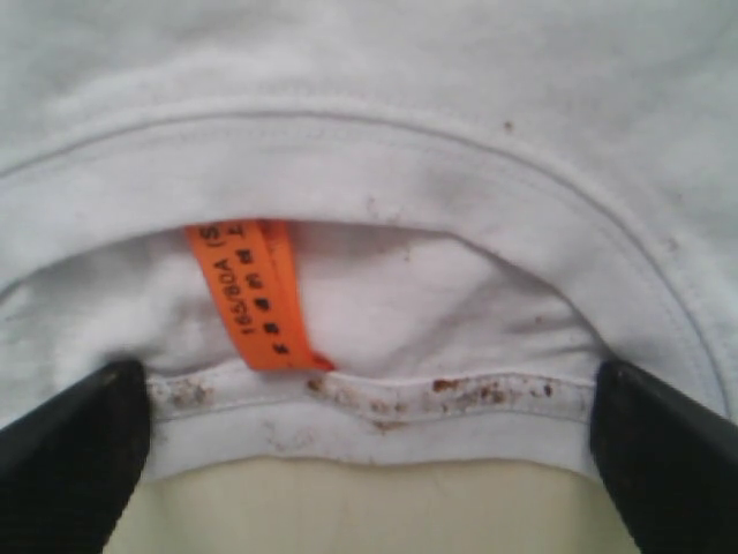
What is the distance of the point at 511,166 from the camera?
0.329ft

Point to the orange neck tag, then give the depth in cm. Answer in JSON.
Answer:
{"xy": [260, 296], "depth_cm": 10.6}

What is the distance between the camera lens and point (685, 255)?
10.7 centimetres

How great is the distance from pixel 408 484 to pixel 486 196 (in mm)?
68

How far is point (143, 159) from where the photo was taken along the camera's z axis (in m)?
0.099

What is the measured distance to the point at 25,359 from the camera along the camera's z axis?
0.379 feet

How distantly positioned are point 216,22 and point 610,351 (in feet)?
0.316

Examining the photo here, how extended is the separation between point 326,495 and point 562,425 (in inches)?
2.15

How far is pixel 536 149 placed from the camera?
0.328ft

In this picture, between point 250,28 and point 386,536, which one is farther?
point 386,536

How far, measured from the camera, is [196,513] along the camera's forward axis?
13.3cm

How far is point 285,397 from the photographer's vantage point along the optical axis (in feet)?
0.393

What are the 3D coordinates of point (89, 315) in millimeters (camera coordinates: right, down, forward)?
(-55, 13, 113)

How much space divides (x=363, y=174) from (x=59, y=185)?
0.177 feet

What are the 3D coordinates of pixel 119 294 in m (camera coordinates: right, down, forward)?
(-0.048, 0.008, 0.111)

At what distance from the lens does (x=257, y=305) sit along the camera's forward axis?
0.351 ft
